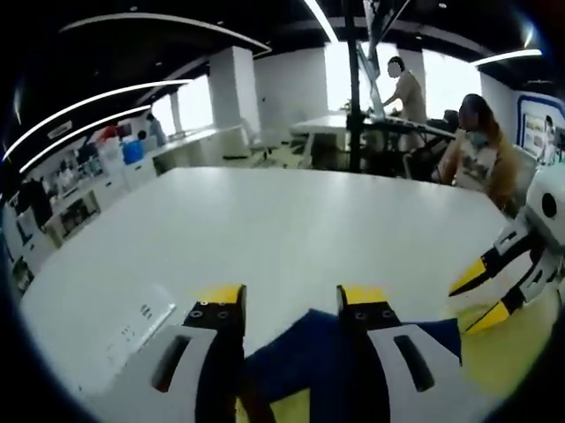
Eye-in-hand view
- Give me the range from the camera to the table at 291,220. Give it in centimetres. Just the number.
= 29.8
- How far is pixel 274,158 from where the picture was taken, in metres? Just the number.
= 2.851
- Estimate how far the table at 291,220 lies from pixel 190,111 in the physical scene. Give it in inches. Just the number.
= 211.4
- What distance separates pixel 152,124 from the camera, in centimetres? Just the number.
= 273.6
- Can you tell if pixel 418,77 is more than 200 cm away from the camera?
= Yes
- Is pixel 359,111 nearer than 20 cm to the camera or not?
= No
